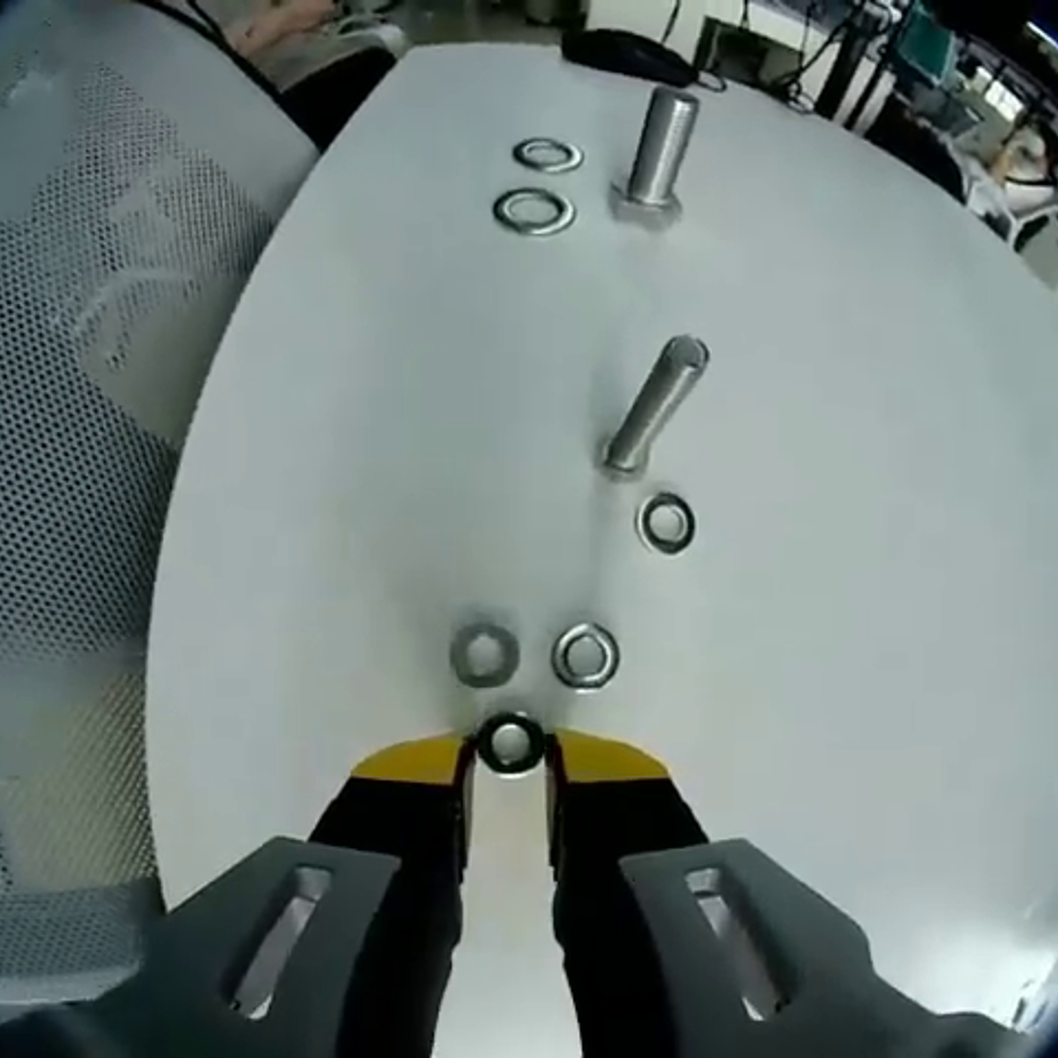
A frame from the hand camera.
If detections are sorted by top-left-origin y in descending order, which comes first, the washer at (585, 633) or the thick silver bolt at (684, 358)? The washer
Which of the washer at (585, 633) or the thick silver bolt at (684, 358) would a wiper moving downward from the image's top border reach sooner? The thick silver bolt
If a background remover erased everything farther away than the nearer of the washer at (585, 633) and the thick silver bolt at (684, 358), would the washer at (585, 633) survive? No
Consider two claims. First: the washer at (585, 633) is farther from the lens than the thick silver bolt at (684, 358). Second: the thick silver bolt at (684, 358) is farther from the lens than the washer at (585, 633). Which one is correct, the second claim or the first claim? The first claim
